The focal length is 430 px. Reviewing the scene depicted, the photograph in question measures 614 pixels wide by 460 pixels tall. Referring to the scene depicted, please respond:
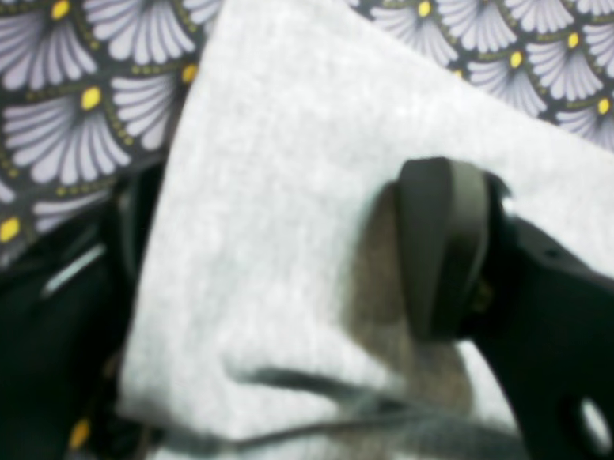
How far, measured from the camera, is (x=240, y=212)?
0.283 ft

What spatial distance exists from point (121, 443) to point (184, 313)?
0.042 m

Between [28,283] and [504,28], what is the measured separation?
14.0 centimetres

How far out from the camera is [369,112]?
114mm

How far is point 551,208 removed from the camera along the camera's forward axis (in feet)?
0.434

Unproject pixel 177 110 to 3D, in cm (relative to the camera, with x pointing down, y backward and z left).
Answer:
(-2.9, -10.1, 3.1)

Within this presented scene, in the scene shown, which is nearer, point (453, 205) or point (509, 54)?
point (453, 205)

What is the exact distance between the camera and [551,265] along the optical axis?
0.234ft

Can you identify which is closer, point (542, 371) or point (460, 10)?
point (542, 371)

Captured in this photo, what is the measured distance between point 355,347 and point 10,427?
0.059 metres

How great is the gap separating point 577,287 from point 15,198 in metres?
0.107

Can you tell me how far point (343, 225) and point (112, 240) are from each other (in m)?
0.048

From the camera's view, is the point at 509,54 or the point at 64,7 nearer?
the point at 64,7

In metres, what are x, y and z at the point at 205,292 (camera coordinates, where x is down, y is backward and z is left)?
(0.011, -0.079, 0.019)

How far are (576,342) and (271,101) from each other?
80 mm

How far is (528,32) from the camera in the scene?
0.435ft

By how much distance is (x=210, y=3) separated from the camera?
10.4 centimetres

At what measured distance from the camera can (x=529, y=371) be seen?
0.077 metres

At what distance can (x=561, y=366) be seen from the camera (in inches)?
2.77

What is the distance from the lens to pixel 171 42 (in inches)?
3.99

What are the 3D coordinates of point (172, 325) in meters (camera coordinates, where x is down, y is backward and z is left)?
(0.017, -0.075, 0.024)
